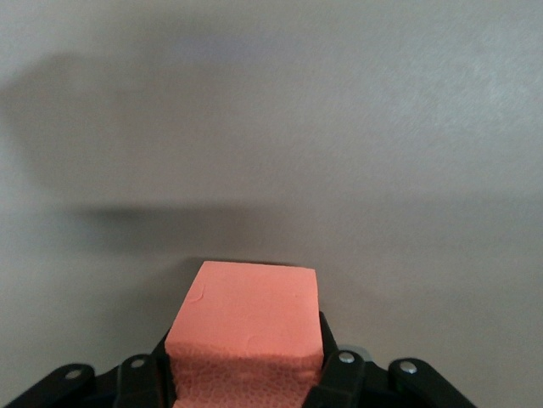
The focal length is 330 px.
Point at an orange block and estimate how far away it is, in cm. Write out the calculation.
Location: (243, 343)
Opposite edges: (169, 334), (320, 334)
Span in pixels = 320 - 169 = 151 px
Real span ≈ 5.5 cm
Depth = focal length * real span / span in pixels = 330 * 5.5 / 151 = 12.0 cm
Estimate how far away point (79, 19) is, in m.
0.190
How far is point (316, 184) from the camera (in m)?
0.193
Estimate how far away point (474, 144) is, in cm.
18.2
